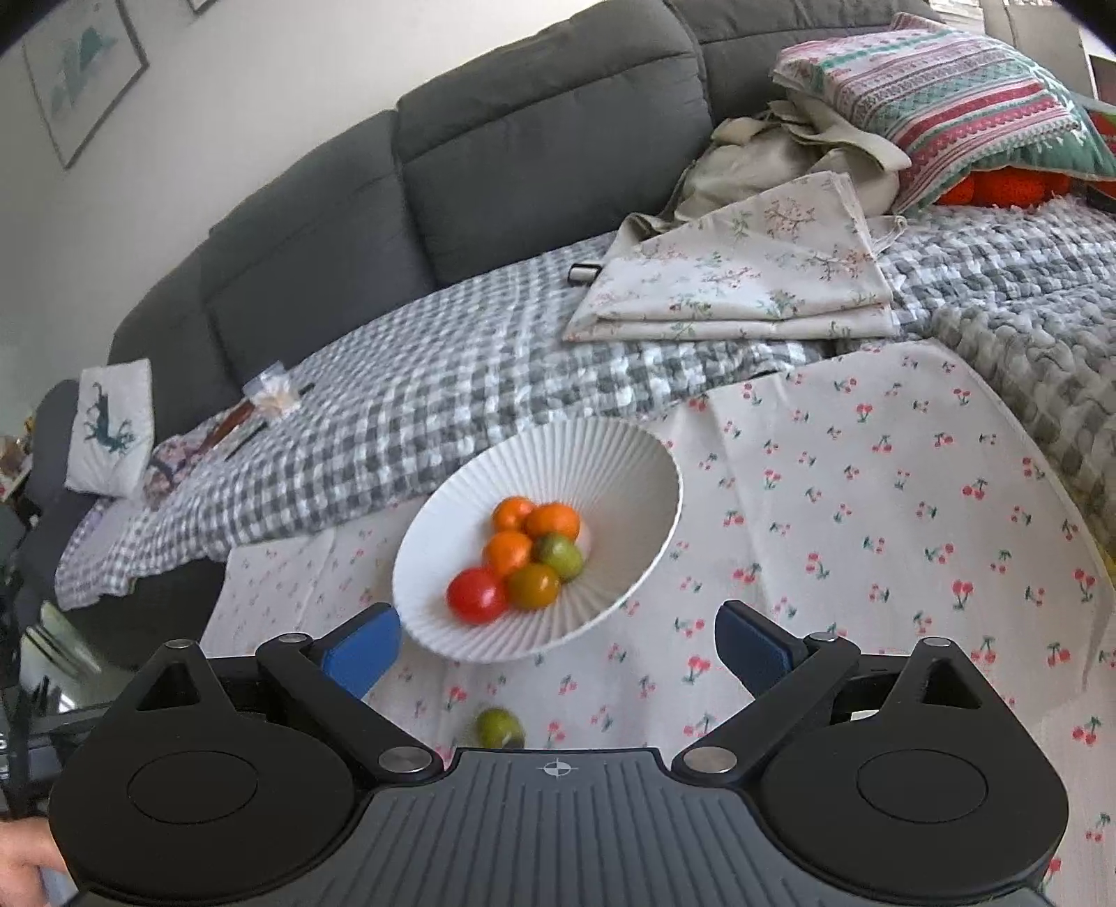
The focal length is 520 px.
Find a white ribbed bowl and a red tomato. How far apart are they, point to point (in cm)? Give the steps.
White ribbed bowl: pixel (602, 467), depth ≈ 38.1 cm
Red tomato: pixel (474, 596), depth ≈ 30.5 cm
Gap across the image ≈ 11.4 cm
Depth gap = 38.1 − 30.5 = 7.6 cm
Distance = √(gap across the image² + depth gap²) = √(11.4² + 7.6²) = 13.7 cm
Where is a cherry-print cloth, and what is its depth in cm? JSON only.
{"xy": [870, 495], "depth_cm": 28.1}
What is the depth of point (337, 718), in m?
0.07
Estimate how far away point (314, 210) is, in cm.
87.7
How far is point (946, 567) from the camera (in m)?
0.22
